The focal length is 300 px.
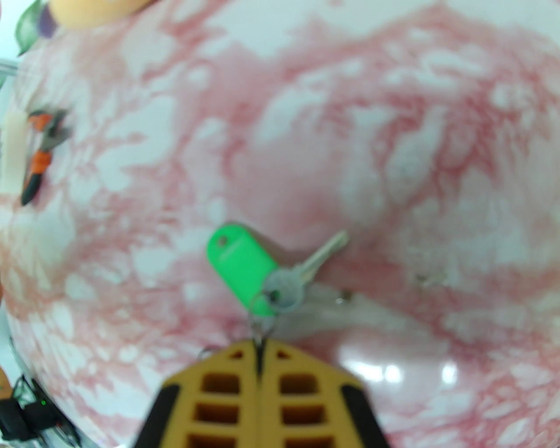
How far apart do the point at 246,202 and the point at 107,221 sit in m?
0.113

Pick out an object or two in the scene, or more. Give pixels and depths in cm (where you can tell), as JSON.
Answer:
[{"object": "small ring", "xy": [262, 323]}, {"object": "green tag", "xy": [240, 267], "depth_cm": 12.4}]

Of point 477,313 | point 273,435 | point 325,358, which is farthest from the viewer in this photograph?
point 325,358

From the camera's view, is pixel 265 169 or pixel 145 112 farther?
pixel 145 112

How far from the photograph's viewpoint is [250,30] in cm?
13.4

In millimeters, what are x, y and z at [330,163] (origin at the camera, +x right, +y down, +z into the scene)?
(27, -19, 116)

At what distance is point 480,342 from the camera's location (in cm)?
8.4

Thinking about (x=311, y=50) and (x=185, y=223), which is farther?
(x=185, y=223)

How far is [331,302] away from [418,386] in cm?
6.0

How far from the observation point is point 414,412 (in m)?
0.094

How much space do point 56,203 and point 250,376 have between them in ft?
0.861

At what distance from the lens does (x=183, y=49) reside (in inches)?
6.09

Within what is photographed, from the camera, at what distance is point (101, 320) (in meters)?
0.192

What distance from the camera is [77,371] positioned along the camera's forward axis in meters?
0.229

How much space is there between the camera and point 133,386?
0.587 feet

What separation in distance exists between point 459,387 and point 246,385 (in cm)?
10.2

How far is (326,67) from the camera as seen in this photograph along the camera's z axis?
116 millimetres

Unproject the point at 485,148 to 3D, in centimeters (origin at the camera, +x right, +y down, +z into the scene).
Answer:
(8.8, -2.5, 8.6)
